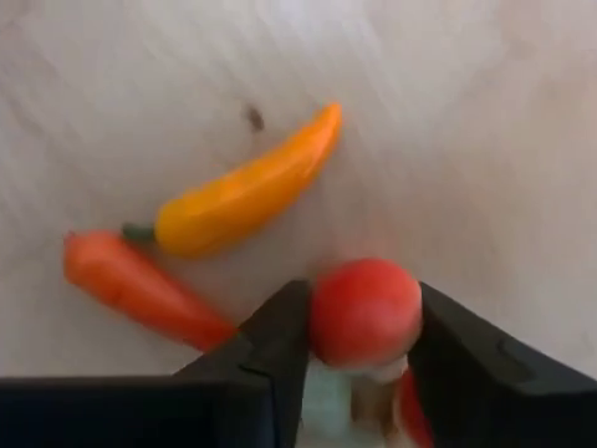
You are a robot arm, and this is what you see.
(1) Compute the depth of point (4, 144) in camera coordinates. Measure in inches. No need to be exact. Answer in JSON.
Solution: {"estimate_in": 4}
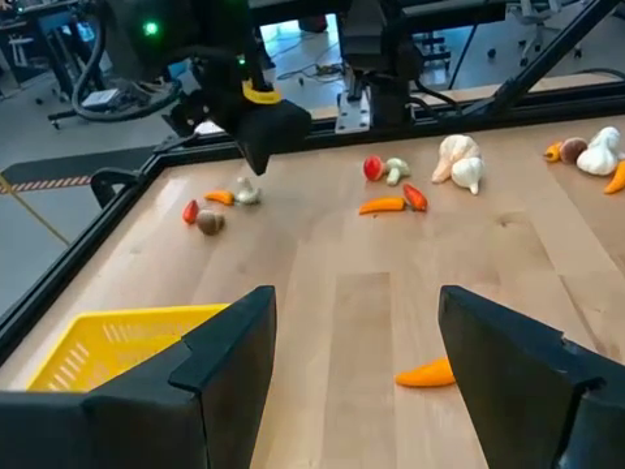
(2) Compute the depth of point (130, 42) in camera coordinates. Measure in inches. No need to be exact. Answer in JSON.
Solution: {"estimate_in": 13}
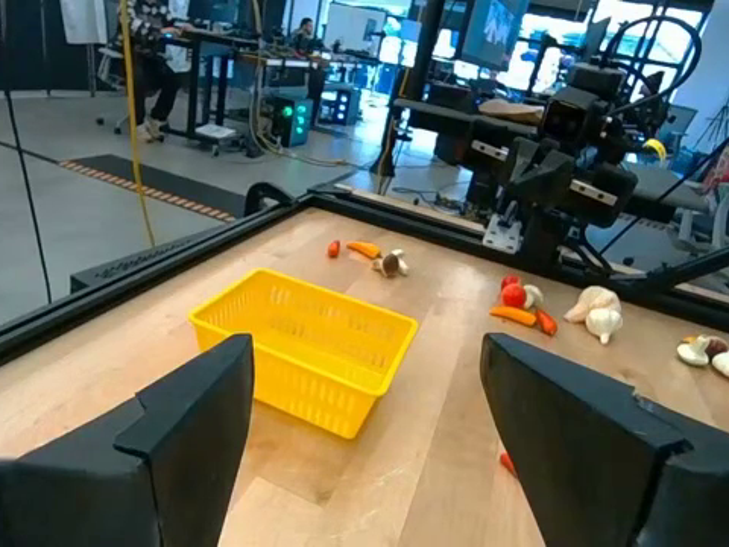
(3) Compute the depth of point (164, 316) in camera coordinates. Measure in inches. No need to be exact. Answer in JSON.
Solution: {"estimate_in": 17}
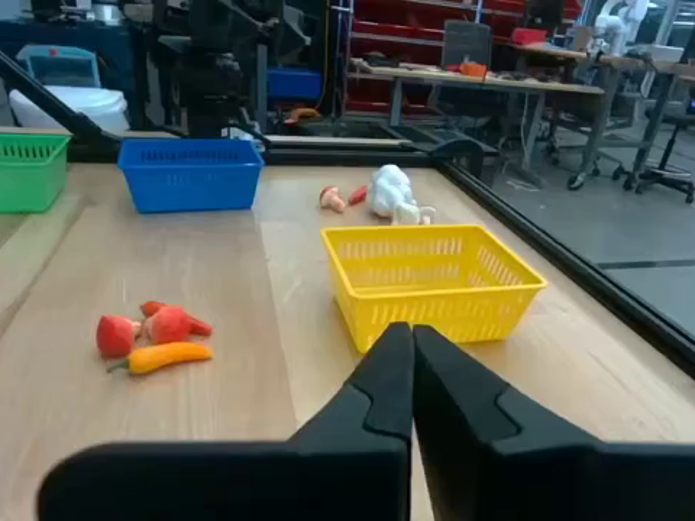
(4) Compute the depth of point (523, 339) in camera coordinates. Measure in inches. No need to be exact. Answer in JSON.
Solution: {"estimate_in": 14}
